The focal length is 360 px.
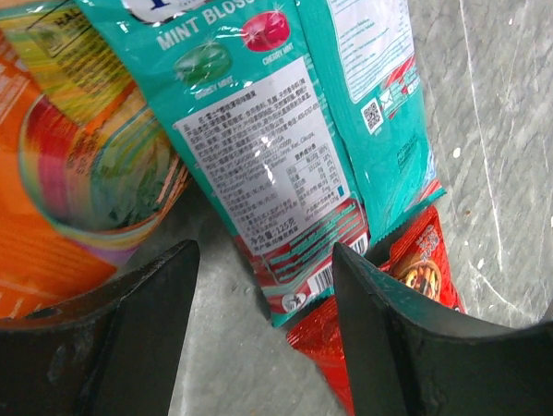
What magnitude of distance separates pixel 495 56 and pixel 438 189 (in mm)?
104

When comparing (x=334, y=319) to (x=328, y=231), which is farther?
(x=334, y=319)

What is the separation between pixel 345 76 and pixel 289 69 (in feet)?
0.093

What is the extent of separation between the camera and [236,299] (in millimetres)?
175

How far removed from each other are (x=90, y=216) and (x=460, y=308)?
8.90 inches

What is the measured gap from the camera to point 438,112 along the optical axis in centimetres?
22.1

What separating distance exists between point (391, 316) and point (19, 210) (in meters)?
0.095

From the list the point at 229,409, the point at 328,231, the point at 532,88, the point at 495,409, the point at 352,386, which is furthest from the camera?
the point at 532,88

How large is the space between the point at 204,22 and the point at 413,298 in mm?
96

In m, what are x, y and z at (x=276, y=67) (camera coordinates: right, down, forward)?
(0.000, -0.046, 0.119)

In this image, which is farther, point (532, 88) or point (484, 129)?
point (532, 88)

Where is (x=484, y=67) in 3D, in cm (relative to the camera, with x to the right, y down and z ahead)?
(13.7, -9.2, 23.5)

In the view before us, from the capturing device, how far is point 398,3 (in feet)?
0.493

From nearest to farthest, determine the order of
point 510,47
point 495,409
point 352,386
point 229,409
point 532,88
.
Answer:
point 495,409, point 352,386, point 229,409, point 510,47, point 532,88

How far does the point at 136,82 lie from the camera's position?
11.8 centimetres

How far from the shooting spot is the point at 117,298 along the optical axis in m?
0.087

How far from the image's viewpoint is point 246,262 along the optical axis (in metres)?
0.174

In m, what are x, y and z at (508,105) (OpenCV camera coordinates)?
(0.166, -0.073, 0.256)

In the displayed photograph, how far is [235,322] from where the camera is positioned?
0.177 metres

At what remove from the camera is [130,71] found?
0.106m

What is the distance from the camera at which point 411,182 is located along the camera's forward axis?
18.4 centimetres

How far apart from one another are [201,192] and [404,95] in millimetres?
103

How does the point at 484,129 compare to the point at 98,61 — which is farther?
the point at 484,129
